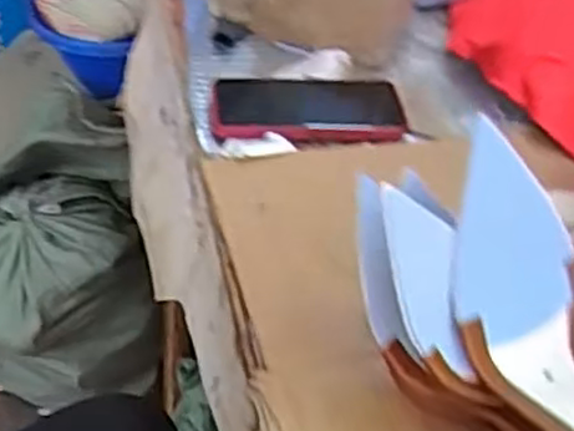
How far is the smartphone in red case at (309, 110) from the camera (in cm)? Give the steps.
Opposite edges: (209, 109), (406, 114)
Actual size ≈ 16.7 cm
Size in the image = √((406 - 209)² + (114 - 109)²) = 197 px
Focal length ≈ 820 px
Depth = focal length · actual size / size in the image = 820 · 16.7 / 197 = 69.5 cm
